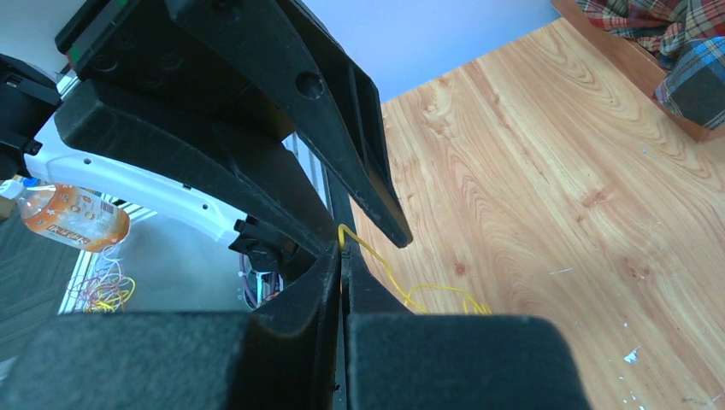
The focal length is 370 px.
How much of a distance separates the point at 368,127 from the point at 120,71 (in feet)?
0.33

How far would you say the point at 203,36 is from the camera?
0.10 meters

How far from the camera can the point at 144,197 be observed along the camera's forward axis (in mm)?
367

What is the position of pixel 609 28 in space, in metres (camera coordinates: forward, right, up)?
(0.447, 0.307, 0.214)

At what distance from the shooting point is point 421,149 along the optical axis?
1.828 ft

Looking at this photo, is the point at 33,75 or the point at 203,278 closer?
the point at 33,75

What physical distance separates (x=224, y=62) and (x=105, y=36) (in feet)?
0.11

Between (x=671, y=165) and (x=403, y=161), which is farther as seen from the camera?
(x=403, y=161)

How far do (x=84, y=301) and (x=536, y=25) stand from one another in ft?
3.14

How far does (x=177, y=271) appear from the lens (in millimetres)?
633

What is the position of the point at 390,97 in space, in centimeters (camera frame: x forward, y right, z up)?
(69.1, 5.9, 19.8)

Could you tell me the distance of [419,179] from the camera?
52.7cm

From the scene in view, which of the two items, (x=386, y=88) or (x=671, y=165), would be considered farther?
(x=386, y=88)

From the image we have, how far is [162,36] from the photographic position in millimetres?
108

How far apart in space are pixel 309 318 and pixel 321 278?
0.03 metres

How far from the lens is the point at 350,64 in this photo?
0.510ft

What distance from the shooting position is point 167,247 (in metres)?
0.68
